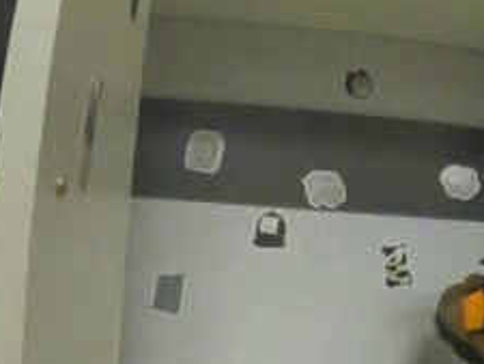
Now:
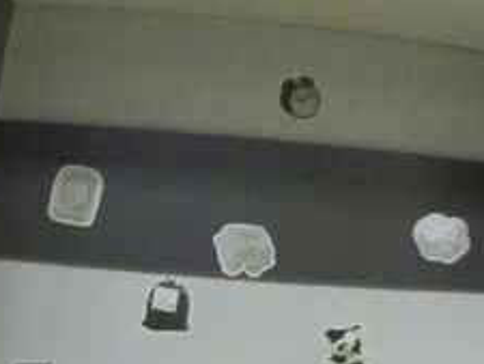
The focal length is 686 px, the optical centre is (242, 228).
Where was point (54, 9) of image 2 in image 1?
[186, 19]
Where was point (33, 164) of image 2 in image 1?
[173, 129]
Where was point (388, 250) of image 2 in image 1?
[423, 190]
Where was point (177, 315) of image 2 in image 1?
[277, 236]
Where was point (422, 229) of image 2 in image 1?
[446, 175]
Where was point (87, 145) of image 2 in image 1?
[211, 116]
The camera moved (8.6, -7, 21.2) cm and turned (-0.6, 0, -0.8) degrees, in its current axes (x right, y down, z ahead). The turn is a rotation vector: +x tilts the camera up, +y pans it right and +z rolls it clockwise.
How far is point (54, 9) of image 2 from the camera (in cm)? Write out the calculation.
Same point in image 1: (186, 19)
Lens distortion: too large to triangulate
Estimated depth: about 49.6 cm
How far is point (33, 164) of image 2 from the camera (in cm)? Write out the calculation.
Same point in image 1: (173, 129)
Lens distortion: too large to triangulate
Estimated depth: about 49.4 cm
